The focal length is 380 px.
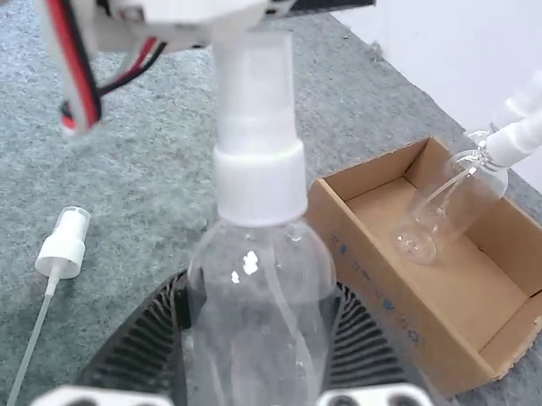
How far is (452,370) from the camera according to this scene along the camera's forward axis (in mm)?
212

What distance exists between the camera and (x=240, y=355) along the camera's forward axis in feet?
0.354

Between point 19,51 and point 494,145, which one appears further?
point 19,51

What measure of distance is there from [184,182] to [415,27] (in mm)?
395

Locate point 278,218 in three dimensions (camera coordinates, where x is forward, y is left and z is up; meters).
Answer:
(0.099, 0.000, -0.004)

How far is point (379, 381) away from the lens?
83 mm

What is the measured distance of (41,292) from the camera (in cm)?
21.9

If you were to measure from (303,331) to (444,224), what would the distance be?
227 mm

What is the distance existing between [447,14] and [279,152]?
19.08 inches

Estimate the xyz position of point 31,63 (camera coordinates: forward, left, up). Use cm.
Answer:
(33.8, 22.0, 12.5)

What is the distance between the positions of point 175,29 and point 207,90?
322mm

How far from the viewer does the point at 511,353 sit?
22.0cm

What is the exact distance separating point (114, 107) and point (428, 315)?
0.292 meters

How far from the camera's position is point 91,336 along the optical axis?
211 mm

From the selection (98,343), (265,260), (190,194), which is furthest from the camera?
(190,194)

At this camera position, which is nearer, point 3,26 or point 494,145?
point 494,145

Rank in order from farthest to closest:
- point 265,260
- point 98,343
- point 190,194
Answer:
point 190,194, point 98,343, point 265,260

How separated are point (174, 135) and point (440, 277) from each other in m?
0.251

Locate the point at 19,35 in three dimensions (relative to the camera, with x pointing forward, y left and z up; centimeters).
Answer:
(35.9, 24.5, 15.9)

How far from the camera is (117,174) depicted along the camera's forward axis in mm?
286

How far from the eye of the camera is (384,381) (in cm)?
8.2

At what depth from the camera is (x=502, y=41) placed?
43.2 centimetres

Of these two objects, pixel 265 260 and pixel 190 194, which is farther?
pixel 190 194
